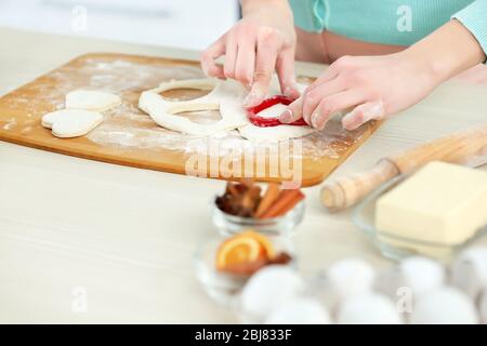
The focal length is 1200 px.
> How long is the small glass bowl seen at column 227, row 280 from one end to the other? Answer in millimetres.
Looks like 89 millimetres.
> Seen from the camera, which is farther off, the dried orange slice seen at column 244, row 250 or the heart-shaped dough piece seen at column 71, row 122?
the heart-shaped dough piece
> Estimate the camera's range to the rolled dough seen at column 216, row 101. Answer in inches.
Looks like 59.9 inches.
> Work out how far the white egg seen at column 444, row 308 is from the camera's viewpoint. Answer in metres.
Close to 0.995 metres.
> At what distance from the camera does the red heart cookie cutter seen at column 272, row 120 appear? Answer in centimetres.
Approximately 143.2 centimetres.
